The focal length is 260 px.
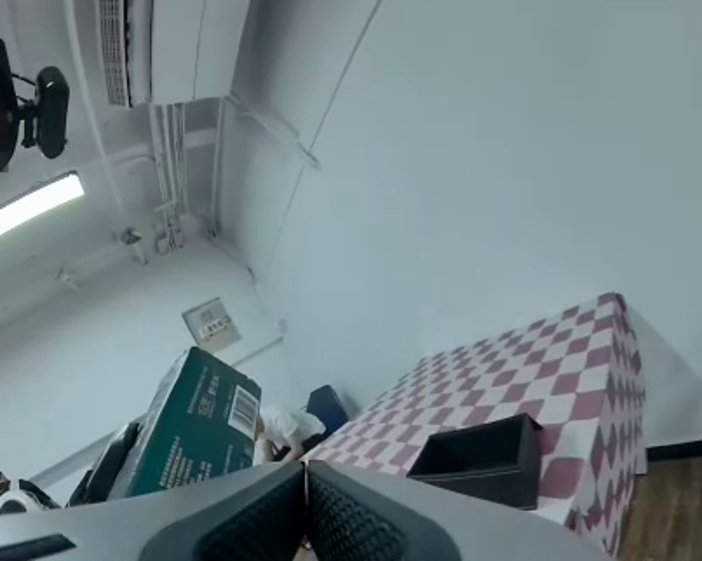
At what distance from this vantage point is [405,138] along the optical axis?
1111mm

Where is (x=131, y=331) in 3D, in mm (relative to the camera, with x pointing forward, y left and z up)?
(2098, 2239, -445)

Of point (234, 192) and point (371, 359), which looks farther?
point (234, 192)

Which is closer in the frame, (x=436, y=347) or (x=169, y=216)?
(x=436, y=347)

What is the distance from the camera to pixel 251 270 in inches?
114.06

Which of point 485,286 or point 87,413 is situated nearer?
point 485,286

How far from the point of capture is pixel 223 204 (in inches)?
105.58

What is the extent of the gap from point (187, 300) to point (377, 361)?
2130mm

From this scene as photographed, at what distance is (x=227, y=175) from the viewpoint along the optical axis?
2.353 m

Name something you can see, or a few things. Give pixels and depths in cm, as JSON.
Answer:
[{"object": "packet", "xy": [190, 419], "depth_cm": 14.4}]

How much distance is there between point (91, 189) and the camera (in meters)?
1.625

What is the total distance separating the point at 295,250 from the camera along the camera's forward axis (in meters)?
2.070

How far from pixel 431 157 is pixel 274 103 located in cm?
117.8

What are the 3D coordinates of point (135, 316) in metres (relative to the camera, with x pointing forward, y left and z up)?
(2.183, 2.246, -0.290)

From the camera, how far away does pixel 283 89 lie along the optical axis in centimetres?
148.9

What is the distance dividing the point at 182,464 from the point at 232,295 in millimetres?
2953

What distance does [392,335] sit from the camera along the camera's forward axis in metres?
1.609

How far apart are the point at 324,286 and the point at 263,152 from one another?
3.649 feet
